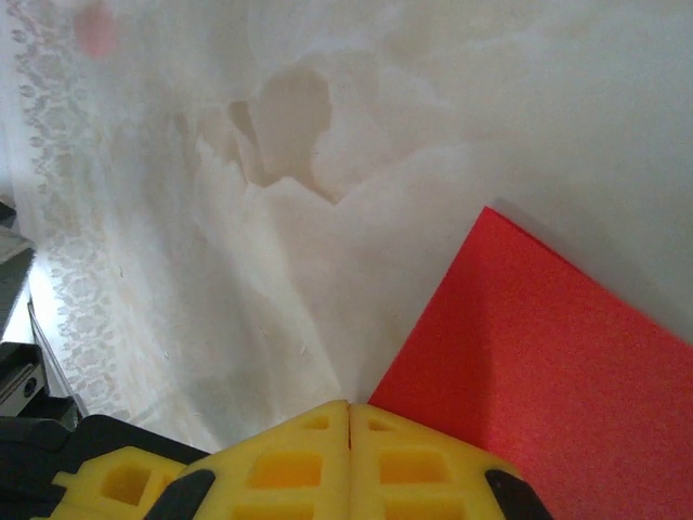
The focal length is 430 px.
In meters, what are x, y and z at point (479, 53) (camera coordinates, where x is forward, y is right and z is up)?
(0.061, 0.019, 0.030)

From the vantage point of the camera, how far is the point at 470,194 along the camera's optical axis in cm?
6.6

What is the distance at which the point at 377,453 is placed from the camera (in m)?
0.069

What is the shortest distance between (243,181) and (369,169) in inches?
1.83

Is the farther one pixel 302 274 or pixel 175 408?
pixel 175 408

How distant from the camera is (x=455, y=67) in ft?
0.210

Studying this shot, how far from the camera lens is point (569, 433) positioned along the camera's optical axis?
6.1cm

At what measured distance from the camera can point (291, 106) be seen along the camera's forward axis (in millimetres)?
93

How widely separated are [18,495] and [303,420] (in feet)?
0.227

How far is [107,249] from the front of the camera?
0.227m

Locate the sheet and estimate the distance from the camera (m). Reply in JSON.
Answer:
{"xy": [563, 358], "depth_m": 0.059}

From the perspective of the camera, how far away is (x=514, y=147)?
6.0 cm

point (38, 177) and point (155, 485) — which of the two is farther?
point (38, 177)

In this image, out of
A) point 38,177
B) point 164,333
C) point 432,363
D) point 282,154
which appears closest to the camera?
point 432,363

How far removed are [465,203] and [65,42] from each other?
24.3 cm

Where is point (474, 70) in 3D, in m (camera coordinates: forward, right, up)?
(0.062, 0.019, 0.028)

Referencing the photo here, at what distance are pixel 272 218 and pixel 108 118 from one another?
13.0cm

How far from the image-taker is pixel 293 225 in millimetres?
101
